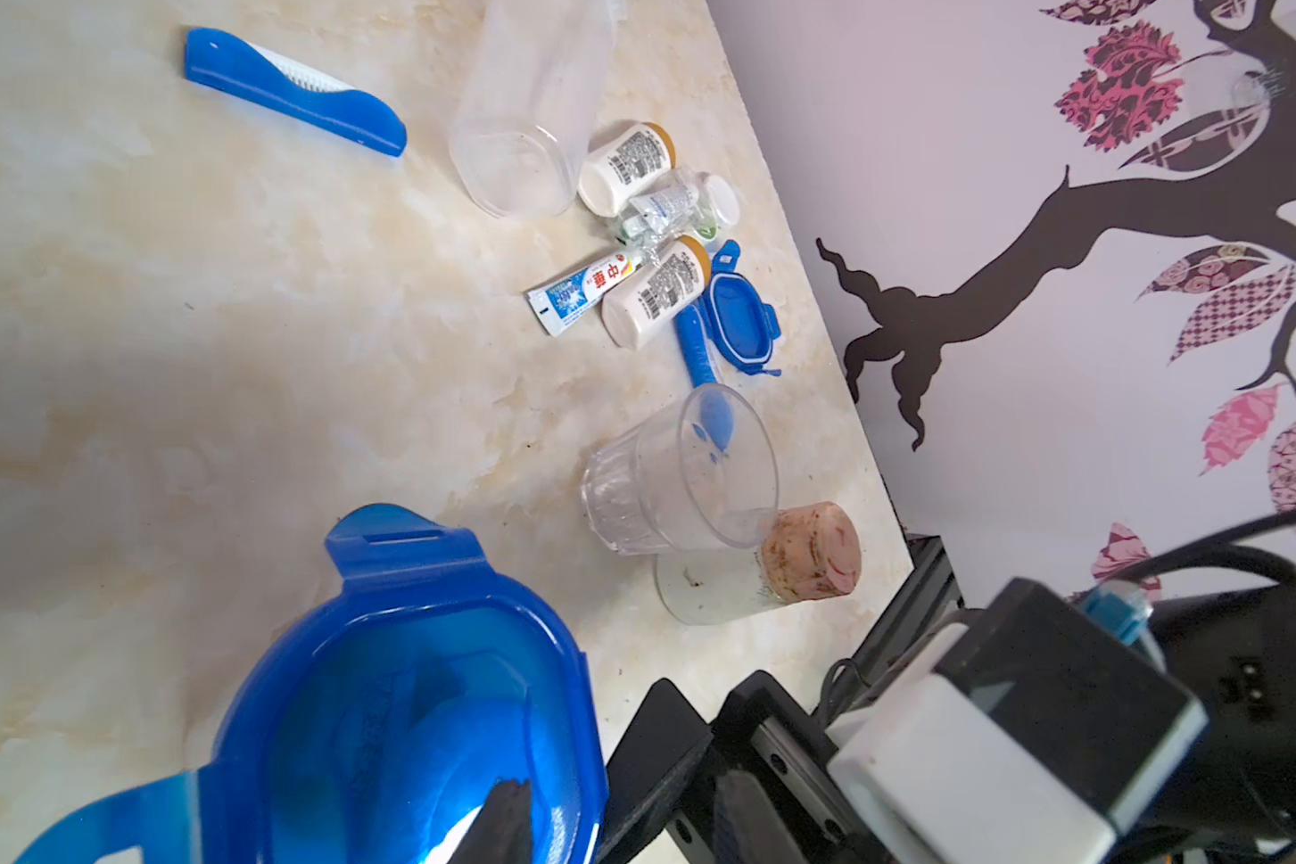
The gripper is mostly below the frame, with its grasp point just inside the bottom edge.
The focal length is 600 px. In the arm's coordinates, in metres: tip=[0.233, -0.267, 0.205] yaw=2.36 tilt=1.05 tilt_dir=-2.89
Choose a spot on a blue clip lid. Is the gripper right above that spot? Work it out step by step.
Blue clip lid: pixel (404, 750)
Going straight down, the gripper lands at: (289, 763)
Error right in the picture: about -0.018 m (measured parallel to the ground, though from here the point appears right of the landing spot)
Error up in the picture: about 0.009 m
Picture right, in the arm's axes = (cos(yaw), sin(yaw)) = (cos(2.36), sin(2.36)) = (-0.710, 0.704)
Picture up, in the arm's axes = (-sin(yaw), cos(yaw)) = (-0.704, -0.710)
Move = error right * picture right + error up * picture up = -0.018 * (-0.710, 0.704) + 0.009 * (-0.704, -0.710) = (0.006, -0.019) m
Goal = tip + move = (0.233, -0.267) + (0.006, -0.019) = (0.239, -0.286) m
Distance to move = sqrt(0.006^2 + (-0.019)^2) = 0.01992 m
Lined up (within 0.02 m)? 0.01992 < 0.02, so yes
